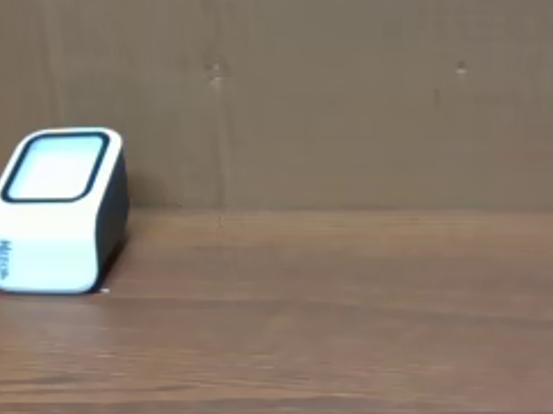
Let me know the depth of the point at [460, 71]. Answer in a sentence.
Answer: The depth of the point at [460, 71] is 57.6 cm.
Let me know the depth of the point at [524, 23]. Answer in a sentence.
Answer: The depth of the point at [524, 23] is 55.7 cm.
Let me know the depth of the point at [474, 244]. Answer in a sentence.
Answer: The depth of the point at [474, 244] is 56.2 cm.
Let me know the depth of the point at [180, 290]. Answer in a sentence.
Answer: The depth of the point at [180, 290] is 52.1 cm.
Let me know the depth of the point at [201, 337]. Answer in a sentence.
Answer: The depth of the point at [201, 337] is 46.3 cm.
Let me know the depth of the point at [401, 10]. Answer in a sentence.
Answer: The depth of the point at [401, 10] is 56.6 cm.
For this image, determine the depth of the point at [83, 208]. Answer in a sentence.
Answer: From where the picture was taken, the point at [83, 208] is about 51.1 cm away.
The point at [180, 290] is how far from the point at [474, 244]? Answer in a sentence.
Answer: Taking depth into account, the point at [474, 244] and the point at [180, 290] are 21.9 cm apart.
